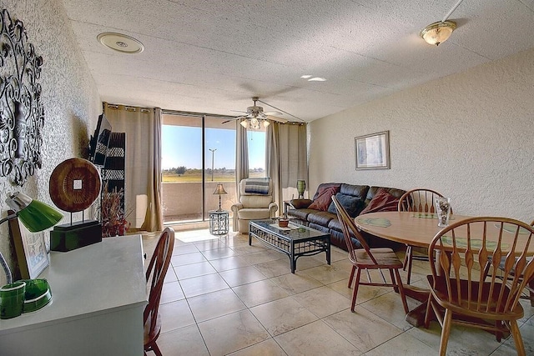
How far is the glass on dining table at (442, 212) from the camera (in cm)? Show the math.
Endpoints: (442, 196), (444, 227)
True span ≈ 23.9 cm
Span in pixels = √((444 − 442)² + (227 − 196)²) = 31 px
Focal length ≈ 250 px
Depth = focal length × true span ÷ span in pixels = 250 × 23.9 ÷ 31 = 192.7 cm
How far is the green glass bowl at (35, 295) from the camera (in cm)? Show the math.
Endpoints: (36, 278), (36, 311)
True span ≈ 11.8 cm
Span in pixels = 311 − 278 = 33 px
Depth = focal length × true span ÷ span in pixels = 250 × 11.8 ÷ 33 = 89.4 cm
